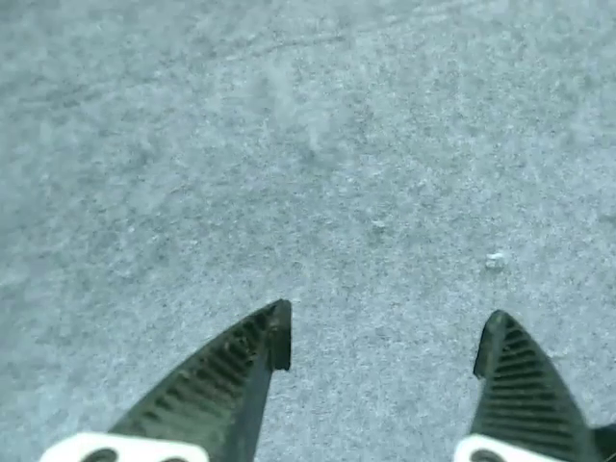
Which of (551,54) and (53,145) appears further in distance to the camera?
(551,54)

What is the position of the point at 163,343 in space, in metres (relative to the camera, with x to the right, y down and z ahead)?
(-0.088, 0.063, 0.244)

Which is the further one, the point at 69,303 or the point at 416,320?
the point at 416,320

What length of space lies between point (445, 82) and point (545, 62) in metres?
0.07

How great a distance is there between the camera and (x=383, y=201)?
264 mm

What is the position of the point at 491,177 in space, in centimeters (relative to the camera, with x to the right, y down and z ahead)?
(10.9, -3.4, 27.7)

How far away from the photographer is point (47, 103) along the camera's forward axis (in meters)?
0.23

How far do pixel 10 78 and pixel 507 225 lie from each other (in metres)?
0.30

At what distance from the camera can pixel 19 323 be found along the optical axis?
229 mm

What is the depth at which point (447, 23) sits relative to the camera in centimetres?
26.8

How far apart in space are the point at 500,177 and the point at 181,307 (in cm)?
21.1

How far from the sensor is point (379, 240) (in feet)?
0.87

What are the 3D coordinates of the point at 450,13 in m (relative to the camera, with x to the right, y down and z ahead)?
(0.080, -0.134, 0.268)

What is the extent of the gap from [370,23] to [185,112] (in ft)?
0.40

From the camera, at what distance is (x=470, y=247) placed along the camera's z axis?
0.28 metres

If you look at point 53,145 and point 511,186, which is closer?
point 53,145

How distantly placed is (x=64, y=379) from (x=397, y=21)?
0.910ft

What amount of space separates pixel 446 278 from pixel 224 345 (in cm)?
19.8

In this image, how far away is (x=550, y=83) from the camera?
28.2 centimetres

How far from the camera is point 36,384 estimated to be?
0.23 meters

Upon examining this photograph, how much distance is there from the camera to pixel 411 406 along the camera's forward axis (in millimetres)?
271
